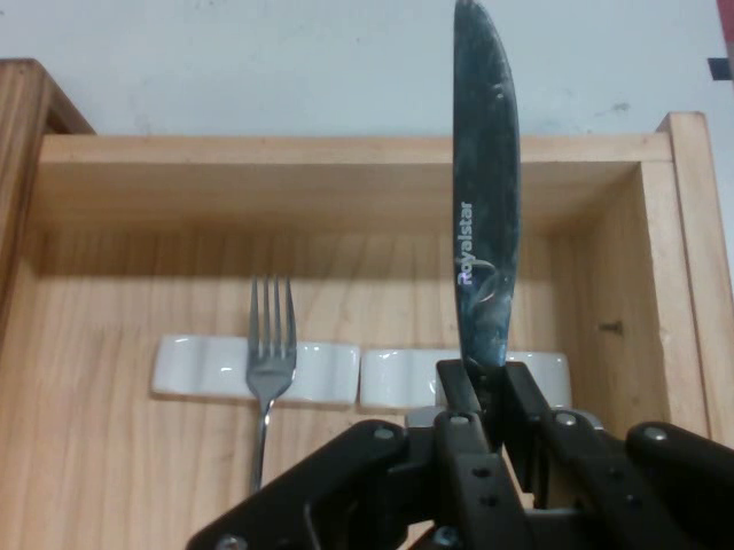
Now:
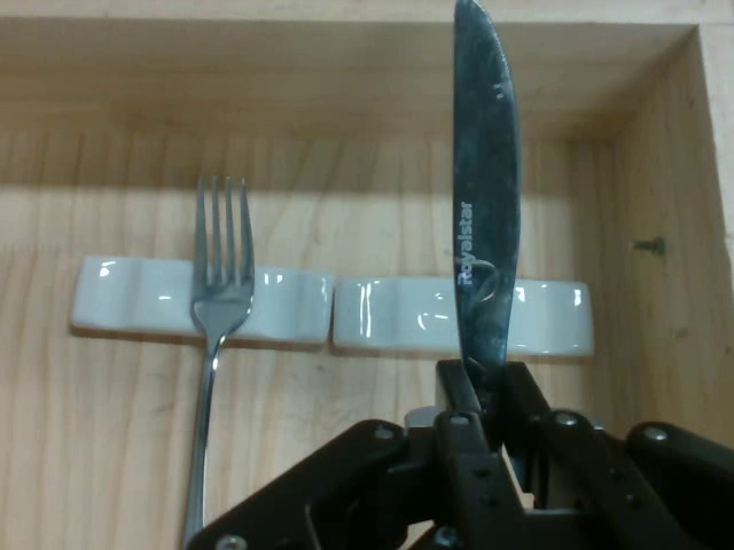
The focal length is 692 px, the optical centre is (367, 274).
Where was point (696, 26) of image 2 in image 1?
[639, 162]
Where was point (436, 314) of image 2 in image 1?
hidden
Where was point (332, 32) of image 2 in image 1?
[358, 169]
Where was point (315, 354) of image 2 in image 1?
[346, 413]
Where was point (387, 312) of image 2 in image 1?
[403, 379]
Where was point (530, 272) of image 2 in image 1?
[520, 343]
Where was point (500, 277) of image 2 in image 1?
moved
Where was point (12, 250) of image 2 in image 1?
[102, 329]
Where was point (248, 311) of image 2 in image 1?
[292, 377]
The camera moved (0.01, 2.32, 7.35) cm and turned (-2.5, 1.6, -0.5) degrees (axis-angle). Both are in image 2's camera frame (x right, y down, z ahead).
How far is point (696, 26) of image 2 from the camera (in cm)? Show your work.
Match in image 1: (639, 162)
Lens distortion: small
Without the rotation = (639, 162) rotated by (2.5, -1.6, 0.5) degrees = (620, 134)
Disparity in y = 134 - 26 = 108 px
Pixels from centre = 134 - 274 = -140 px
Depth = (focal length · move down - pixels from centre · move ahead) / disparity = (692 · 2.32 - (-140) · 7.35) / 108 = (1605.44 - (-1029)) / 108 = 2634.44 / 108 = 24.4 cm
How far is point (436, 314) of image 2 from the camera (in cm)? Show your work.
Match in image 1: hidden, so can't triangulate
Depth by eye ≈ 29.0 cm
